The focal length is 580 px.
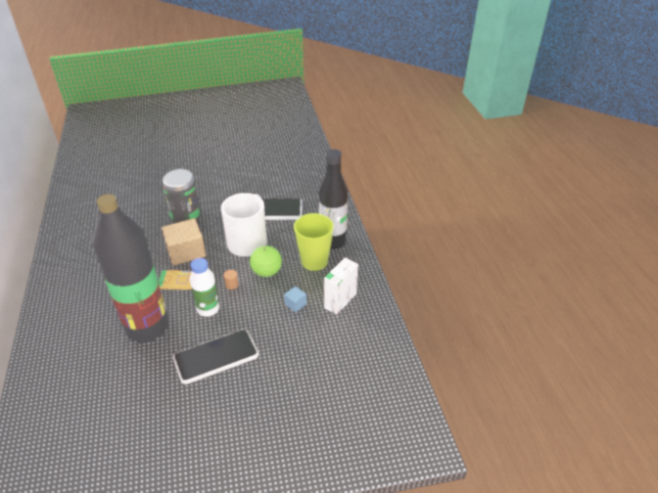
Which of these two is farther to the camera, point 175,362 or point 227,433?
point 175,362

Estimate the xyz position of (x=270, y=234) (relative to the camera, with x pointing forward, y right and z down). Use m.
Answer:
(1.314, -0.134, -0.028)

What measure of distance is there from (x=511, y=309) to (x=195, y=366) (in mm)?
1401

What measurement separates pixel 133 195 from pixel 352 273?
64.5 centimetres

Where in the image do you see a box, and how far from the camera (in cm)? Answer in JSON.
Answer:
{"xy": [183, 242], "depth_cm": 120.7}

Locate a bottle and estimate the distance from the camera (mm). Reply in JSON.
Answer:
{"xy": [129, 272], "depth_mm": 958}

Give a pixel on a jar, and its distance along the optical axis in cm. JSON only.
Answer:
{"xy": [181, 196], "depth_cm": 127.2}

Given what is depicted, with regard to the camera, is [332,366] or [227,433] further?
[332,366]

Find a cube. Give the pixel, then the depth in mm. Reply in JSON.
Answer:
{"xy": [295, 298], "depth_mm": 1125}

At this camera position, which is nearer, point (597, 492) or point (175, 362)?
point (175, 362)

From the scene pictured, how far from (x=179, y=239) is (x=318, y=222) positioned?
299 millimetres

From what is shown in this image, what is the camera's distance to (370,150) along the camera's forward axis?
9.450ft

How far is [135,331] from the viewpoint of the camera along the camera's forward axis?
1.057m

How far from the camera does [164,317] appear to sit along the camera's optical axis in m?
1.084

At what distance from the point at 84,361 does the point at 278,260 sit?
1.384 ft

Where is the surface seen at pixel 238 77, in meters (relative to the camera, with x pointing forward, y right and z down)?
(1.852, -0.294, -0.548)

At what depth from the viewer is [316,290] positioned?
1186 millimetres

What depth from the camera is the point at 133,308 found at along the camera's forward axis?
101.4 cm

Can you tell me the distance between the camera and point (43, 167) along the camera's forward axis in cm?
167.6

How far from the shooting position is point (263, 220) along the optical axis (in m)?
1.237

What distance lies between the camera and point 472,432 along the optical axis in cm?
175.0
